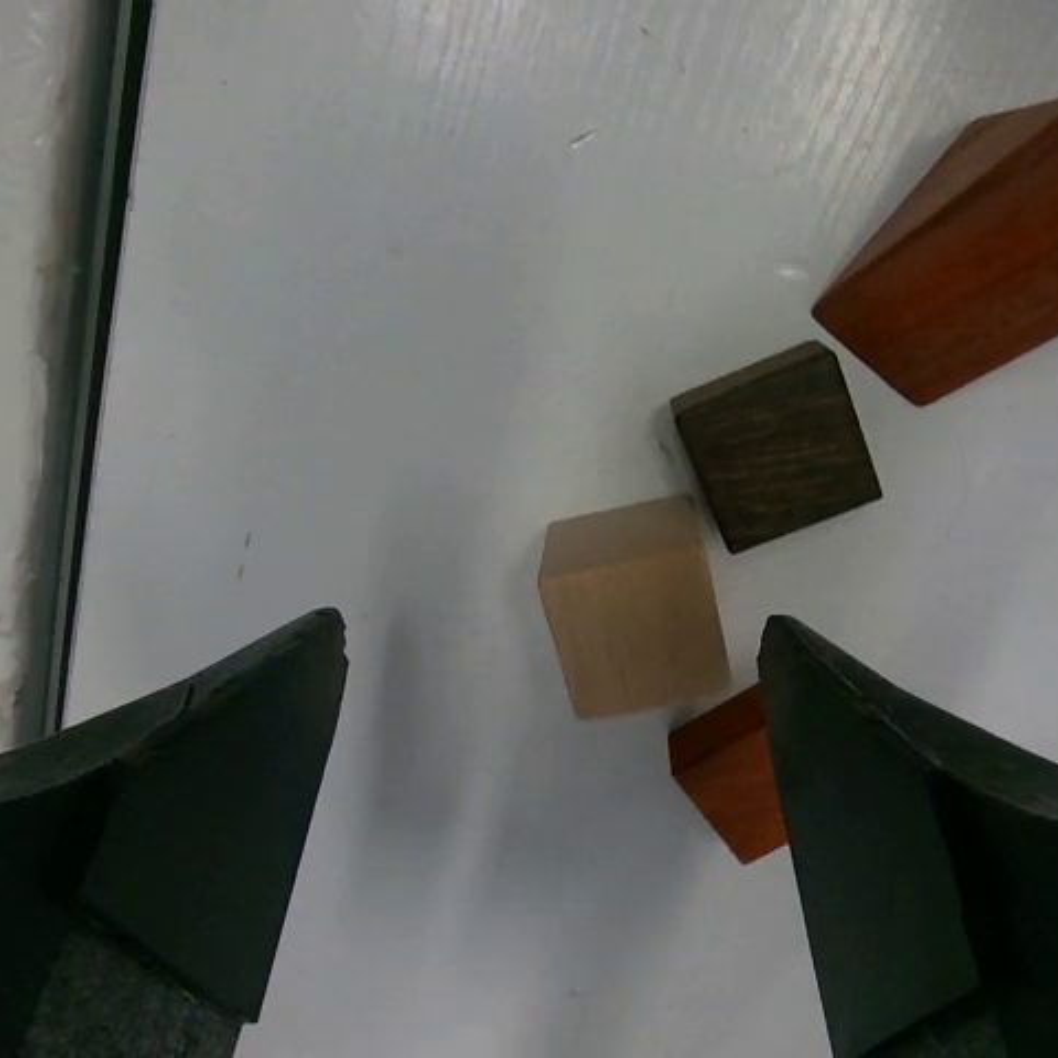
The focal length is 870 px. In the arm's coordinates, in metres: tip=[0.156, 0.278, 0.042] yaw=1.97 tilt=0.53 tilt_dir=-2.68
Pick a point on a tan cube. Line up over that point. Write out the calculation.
Tan cube: at (629, 602)
Where the gripper would land: (550, 624)
Error right in the image ≈ 0.014 m
Error up in the image ≈ 0.004 m
Image right, in the arm's axes = (cos(yaw), sin(yaw)) = (cos(1.97), sin(1.97)) = (-0.389, 0.921)
Image up, in the arm's axes = (-sin(yaw), cos(yaw)) = (-0.921, -0.389)
Move = error right × image right + error up × image up = 0.014 × (-0.389, 0.921) + 0.004 × (-0.921, -0.389) = (-0.009, 0.011) m
Goal = tip + move = (0.156, 0.278) + (-0.009, 0.011) = (0.147, 0.289) m
Length of the move = √((-0.009)² + 0.011²) = 0.014 m
Lined up before moving (within 0.02 m)? 0.014 < 0.02, so yes
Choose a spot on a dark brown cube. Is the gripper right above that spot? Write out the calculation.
Dark brown cube: at (776, 444)
Where the gripper would land: (550, 624)
Error right in the image ≈ 0.040 m
Error up in the image ≈ 0.029 m
Image right, in the arm's axes = (cos(yaw), sin(yaw)) = (cos(1.97), sin(1.97)) = (-0.389, 0.921)
Image up, in the arm's axes = (-sin(yaw), cos(yaw)) = (-0.921, -0.389)
Move = error right × image right + error up × image up = 0.040 × (-0.389, 0.921) + 0.029 × (-0.921, -0.389) = (-0.042, 0.026) m
Goal = tip + move = (0.156, 0.278) + (-0.042, 0.026) = (0.114, 0.304) m
Length of the move = √((-0.042)² + 0.026²) = 0.049 m
Lined up (within 0.02 m)? 0.049 ≥ 0.02, so no
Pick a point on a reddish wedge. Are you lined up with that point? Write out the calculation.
Reddish wedge: at (1026, 243)
Where the gripper would land: (550, 624)
Error right in the image ≈ 0.072 m
Error up in the image ≈ 0.063 m
Image right, in the arm's axes = (cos(yaw), sin(yaw)) = (cos(1.97), sin(1.97)) = (-0.389, 0.921)
Image up, in the arm's axes = (-sin(yaw), cos(yaw)) = (-0.921, -0.389)
Move = error right × image right + error up × image up = 0.072 × (-0.389, 0.921) + 0.063 × (-0.921, -0.389) = (-0.086, 0.042) m
Goal = tip + move = (0.156, 0.278) + (-0.086, 0.042) = (0.070, 0.320) m
Length of the move = √((-0.086)² + 0.042²) = 0.096 m
Lined up (within 0.02 m)? 0.096 ≥ 0.02, so no
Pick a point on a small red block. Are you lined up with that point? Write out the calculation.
Small red block: at (728, 772)
Where the gripper would land: (550, 624)
Error right in the image ≈ 0.036 m
Error up in the image ≈ -0.041 m
Image right, in the arm's axes = (cos(yaw), sin(yaw)) = (cos(1.97), sin(1.97)) = (-0.389, 0.921)
Image up, in the arm's axes = (-sin(yaw), cos(yaw)) = (-0.921, -0.389)
Move = error right × image right + error up × image up = 0.036 × (-0.389, 0.921) + (-0.041) × (-0.921, -0.389) = (0.024, 0.049) m
Goal = tip + move = (0.156, 0.278) + (0.024, 0.049) = (0.180, 0.327) m
Length of the move = √(0.024² + 0.049²) = 0.055 m
Lined up (within 0.02 m)? 0.055 ≥ 0.02, so no
